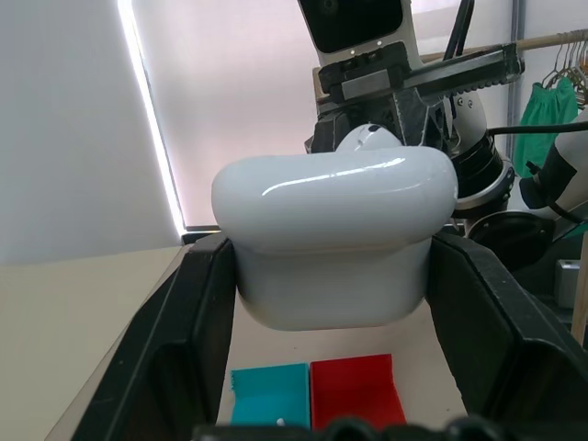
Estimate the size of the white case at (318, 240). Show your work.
Physical span ≈ 4.9 cm
Endpoints: (235, 253), (444, 222)
Span in pixels = √((444 - 235)² + (253 - 222)²) = 211 px
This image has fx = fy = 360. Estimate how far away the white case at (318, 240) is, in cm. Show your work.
Distance = focal length × physical span / span in pixels = 360 × 4.9 / 211 = 8.4 cm
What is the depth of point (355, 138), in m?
0.121
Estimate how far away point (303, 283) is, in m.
0.090
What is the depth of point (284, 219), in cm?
7.5
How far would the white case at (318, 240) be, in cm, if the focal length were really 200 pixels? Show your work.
Distance = focal length × physical span / span in pixels = 200 × 4.9 / 211 = 4.6 cm
